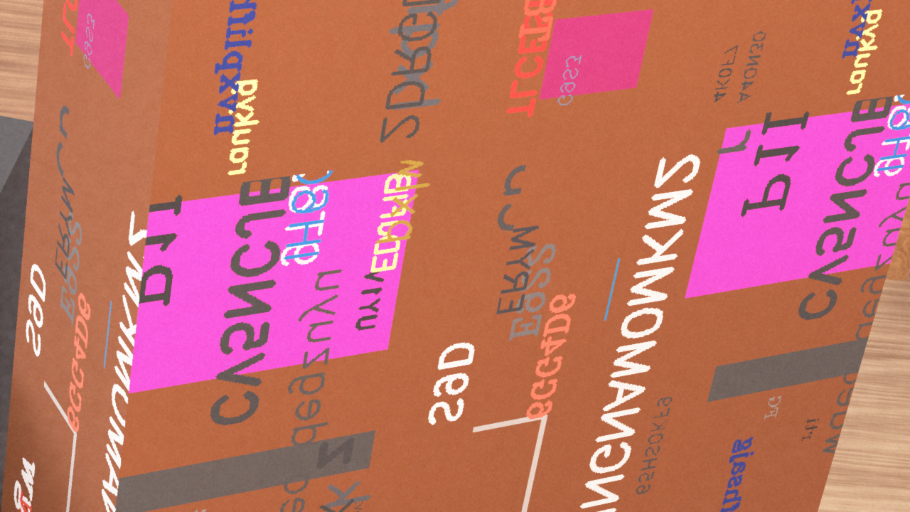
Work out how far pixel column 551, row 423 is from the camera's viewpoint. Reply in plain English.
Maybe 550 millimeters.

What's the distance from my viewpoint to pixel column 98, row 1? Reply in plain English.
Looks like 475 millimeters.

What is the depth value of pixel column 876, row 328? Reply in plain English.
The camera is 2017 millimeters from pixel column 876, row 328.

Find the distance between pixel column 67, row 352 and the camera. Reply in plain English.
Approximately 514 millimeters.

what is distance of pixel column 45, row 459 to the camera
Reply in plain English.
535 millimeters, roughly.

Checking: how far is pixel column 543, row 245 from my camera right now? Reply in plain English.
520 millimeters, roughly.

